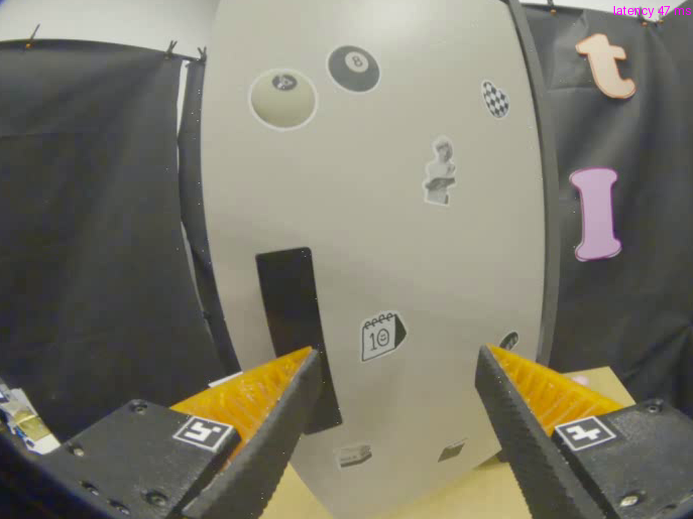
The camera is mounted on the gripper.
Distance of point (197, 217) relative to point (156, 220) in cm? 15.3
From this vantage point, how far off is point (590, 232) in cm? 78.2
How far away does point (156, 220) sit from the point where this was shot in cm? 100.7
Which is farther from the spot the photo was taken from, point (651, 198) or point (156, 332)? point (156, 332)
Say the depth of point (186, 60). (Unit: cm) 99.9
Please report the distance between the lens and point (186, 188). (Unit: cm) 108.7
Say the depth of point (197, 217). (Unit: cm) 109.0
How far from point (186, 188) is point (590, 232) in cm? 135.8
